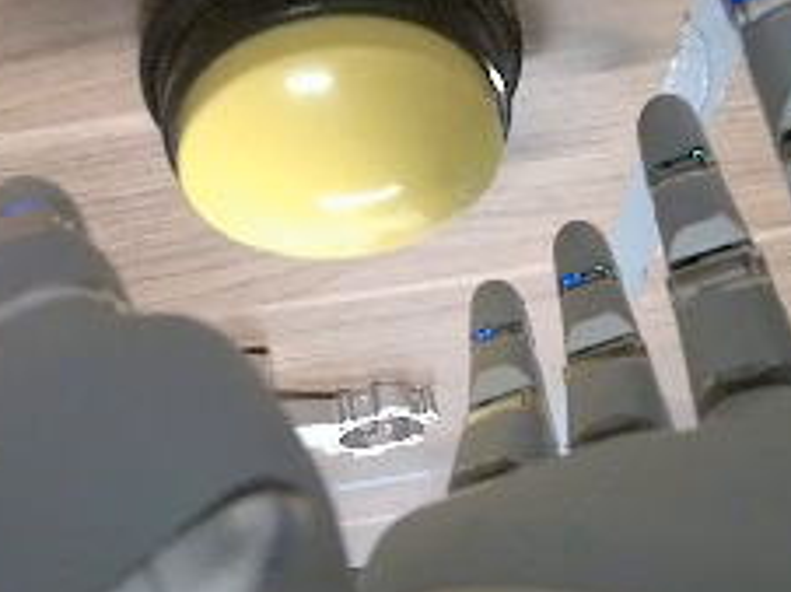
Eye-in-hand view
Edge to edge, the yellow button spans 68 mm.
